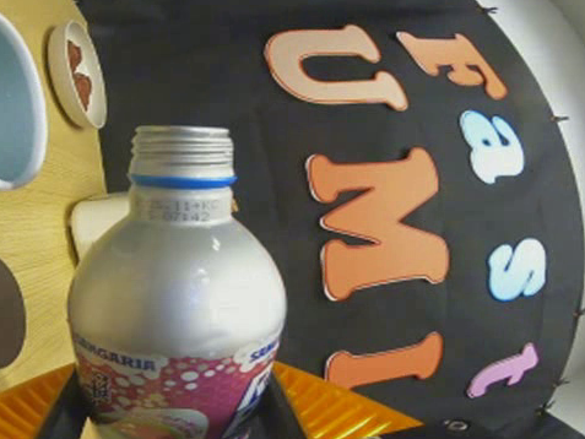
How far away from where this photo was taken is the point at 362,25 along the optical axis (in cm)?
67.6

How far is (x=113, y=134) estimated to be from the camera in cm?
57.9

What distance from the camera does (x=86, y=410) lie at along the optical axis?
11.1 cm

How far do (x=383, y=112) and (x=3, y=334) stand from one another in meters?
0.652

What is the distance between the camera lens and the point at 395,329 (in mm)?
652

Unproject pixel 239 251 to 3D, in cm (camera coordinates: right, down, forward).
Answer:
(-1.4, 1.0, 10.7)

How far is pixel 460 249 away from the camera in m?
0.678

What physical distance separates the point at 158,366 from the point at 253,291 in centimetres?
3.3

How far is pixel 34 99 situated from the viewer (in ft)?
0.370

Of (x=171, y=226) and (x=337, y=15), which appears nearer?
(x=171, y=226)

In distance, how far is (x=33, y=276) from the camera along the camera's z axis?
0.877 feet

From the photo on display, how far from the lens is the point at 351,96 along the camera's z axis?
0.657m

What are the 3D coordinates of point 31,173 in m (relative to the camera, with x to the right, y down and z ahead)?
(-0.078, -0.017, 0.102)

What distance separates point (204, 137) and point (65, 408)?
0.100 meters

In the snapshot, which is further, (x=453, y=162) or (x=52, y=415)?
(x=453, y=162)

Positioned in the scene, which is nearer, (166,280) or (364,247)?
(166,280)

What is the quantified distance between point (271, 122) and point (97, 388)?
587 millimetres
